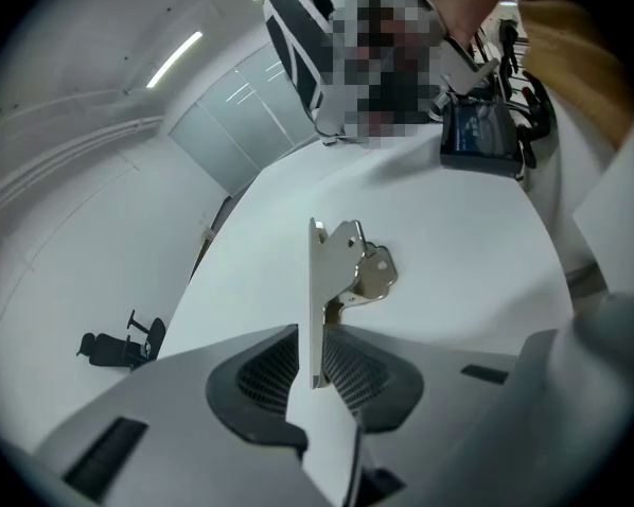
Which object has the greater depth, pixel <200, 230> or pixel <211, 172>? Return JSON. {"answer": "pixel <211, 172>"}
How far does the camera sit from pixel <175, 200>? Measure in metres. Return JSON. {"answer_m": 2.46}
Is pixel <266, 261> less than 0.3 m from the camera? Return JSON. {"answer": true}
